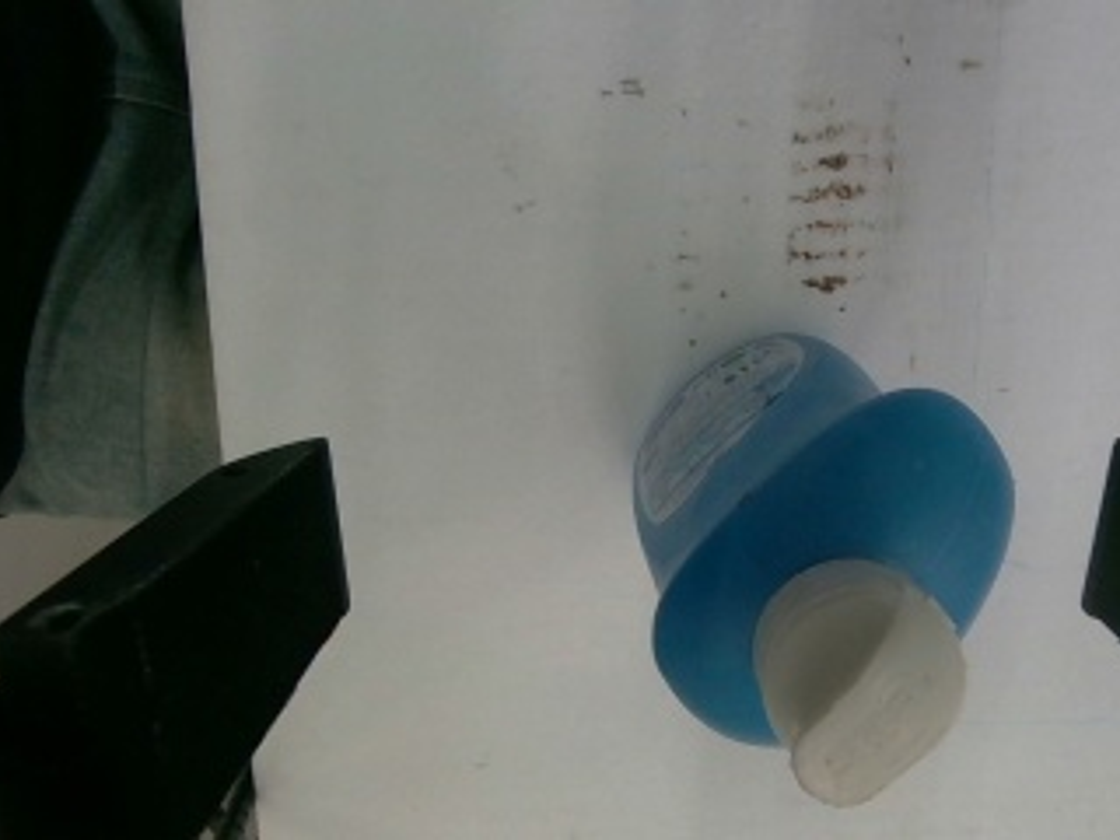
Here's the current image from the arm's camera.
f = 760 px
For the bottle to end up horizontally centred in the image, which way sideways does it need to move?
left

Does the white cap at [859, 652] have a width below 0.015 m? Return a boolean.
false

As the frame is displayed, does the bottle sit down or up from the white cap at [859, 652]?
up

